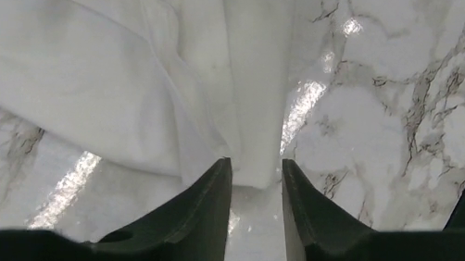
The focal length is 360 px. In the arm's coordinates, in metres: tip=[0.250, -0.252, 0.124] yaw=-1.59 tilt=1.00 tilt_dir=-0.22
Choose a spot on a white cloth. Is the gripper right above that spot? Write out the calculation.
White cloth: pixel (114, 39)
Where the gripper would land: (214, 163)
Gap right in the picture ≈ -0.068 m
Gap up in the picture ≈ 0.081 m
Picture right, in the arm's axes = (cos(yaw), sin(yaw)) = (cos(-1.59), sin(-1.59)) = (-0.019, -1.000)
Picture up, in the arm's axes = (-sin(yaw), cos(yaw)) = (1.000, -0.019)
Move = gap right × picture right + gap up × picture up = -0.068 × (-0.019, -1.000) + 0.081 × (1.000, -0.019) = (0.082, 0.066) m
New position = tip + move = (0.250, -0.252) + (0.082, 0.066) = (0.332, -0.186) m
Length of the move = √(0.082² + 0.066²) = 0.105 m
Lined up (within 0.02 m)? 0.105 ≥ 0.02, so no
